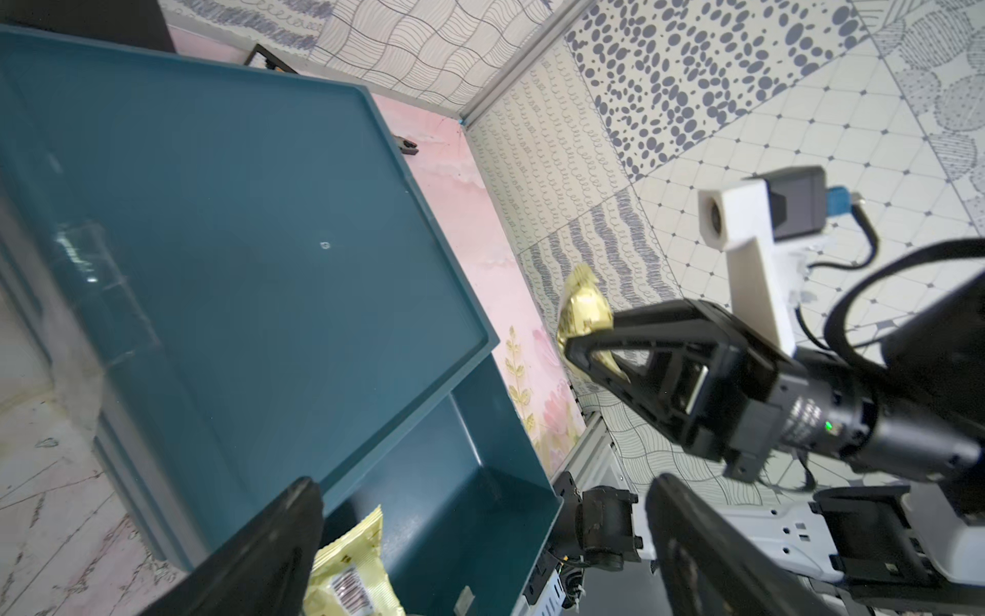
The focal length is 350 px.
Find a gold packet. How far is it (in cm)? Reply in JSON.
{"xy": [583, 310], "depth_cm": 19.9}
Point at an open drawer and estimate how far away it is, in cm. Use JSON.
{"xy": [494, 427], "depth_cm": 28.2}
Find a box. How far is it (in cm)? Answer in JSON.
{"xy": [239, 214], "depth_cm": 15.8}
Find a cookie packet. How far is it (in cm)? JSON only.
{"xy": [353, 566], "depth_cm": 18.7}
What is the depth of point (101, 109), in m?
0.133
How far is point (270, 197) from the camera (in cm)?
17.2
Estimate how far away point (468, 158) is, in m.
0.775
